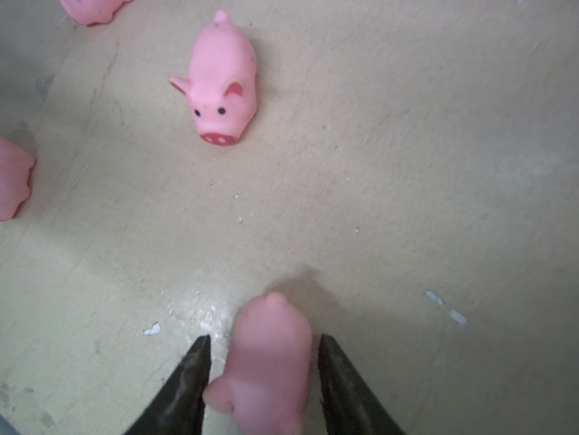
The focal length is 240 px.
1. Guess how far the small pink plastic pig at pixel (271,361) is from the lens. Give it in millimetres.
It's 81 mm away.
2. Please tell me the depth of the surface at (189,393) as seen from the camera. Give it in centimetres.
6.8 cm, roughly.
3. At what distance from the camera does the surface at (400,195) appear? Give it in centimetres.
Its depth is about 10.4 cm.
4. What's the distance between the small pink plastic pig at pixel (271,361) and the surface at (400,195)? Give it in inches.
It's about 3.0 in.
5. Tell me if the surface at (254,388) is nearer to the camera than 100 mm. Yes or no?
yes
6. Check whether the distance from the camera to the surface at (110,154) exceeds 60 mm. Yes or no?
yes
